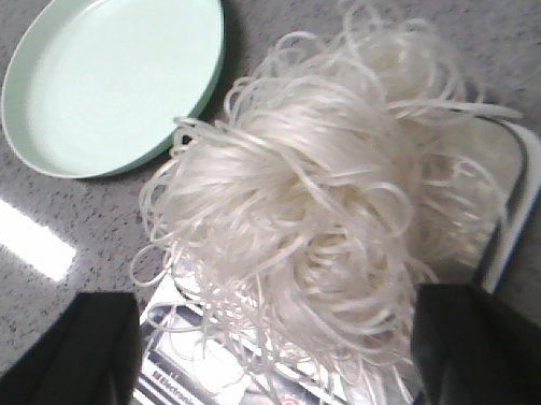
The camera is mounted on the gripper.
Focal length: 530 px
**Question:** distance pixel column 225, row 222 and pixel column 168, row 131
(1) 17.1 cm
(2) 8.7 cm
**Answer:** 1

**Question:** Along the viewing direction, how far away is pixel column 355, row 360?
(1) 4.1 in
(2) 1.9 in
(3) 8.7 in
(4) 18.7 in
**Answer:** 3

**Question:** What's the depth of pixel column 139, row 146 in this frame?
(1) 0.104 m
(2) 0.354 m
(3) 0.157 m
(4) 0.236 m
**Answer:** 2

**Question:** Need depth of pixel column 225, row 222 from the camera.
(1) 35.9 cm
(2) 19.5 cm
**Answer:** 2

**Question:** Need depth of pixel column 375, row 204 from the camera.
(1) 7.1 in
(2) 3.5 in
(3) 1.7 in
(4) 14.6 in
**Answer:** 1

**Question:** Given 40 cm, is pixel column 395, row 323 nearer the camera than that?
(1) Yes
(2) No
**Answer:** 1

